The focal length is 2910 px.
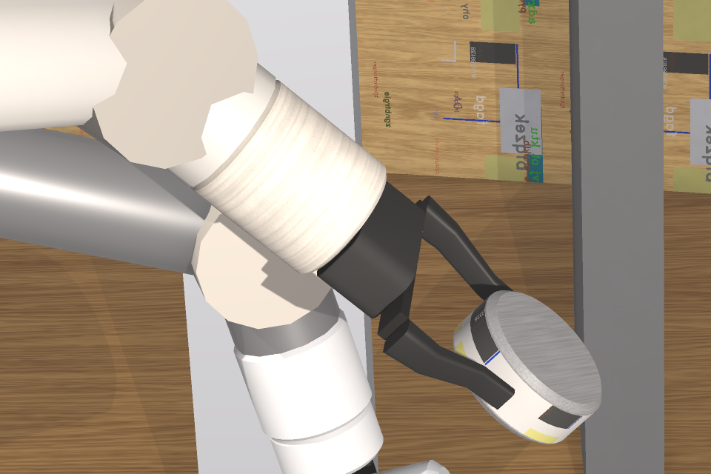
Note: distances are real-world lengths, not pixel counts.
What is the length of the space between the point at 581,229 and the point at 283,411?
1.669m

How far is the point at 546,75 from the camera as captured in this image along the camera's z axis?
172.72 inches

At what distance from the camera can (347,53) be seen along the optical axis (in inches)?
122.98

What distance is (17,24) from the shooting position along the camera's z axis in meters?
1.394

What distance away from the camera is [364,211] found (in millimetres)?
1521

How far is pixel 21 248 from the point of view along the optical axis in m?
4.334

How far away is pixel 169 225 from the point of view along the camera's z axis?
1.729 m

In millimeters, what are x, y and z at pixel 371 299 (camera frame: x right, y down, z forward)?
(8, 33, 1532)

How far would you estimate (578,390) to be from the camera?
1572mm

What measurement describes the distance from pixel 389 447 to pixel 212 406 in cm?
46.9

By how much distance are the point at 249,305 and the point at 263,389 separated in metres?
0.069

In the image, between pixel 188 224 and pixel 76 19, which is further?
pixel 188 224

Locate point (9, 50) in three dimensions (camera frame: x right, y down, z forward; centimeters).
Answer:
(-16.4, -8.9, 138.5)

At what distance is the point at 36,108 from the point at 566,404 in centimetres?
33.8

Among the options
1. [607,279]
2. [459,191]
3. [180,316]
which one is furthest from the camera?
[459,191]

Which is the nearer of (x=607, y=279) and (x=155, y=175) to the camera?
(x=155, y=175)

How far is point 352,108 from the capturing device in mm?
3150
